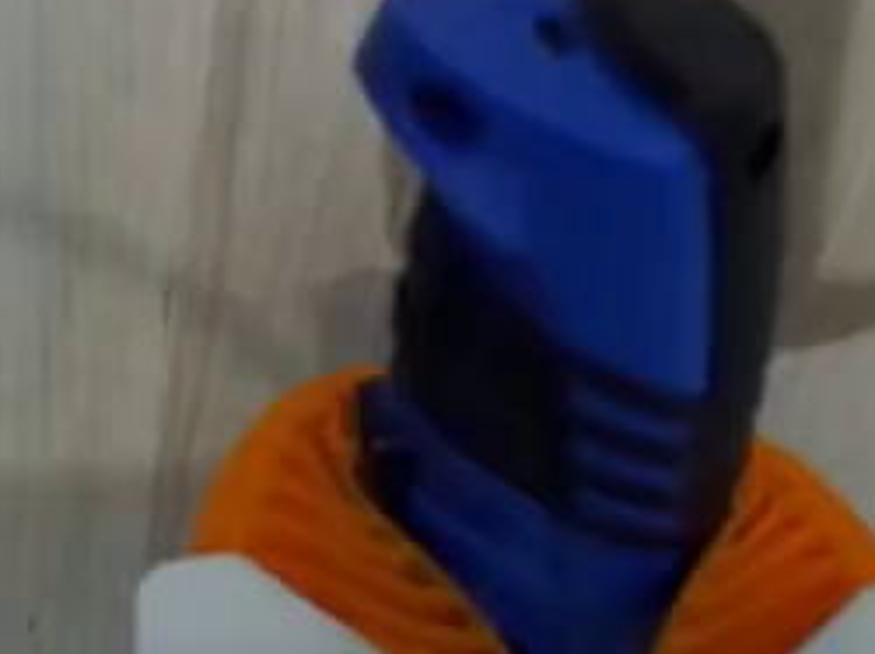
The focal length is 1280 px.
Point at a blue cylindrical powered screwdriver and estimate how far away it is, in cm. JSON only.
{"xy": [561, 368], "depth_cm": 15.6}
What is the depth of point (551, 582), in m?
0.171
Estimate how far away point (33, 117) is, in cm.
20.4
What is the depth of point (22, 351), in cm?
23.1
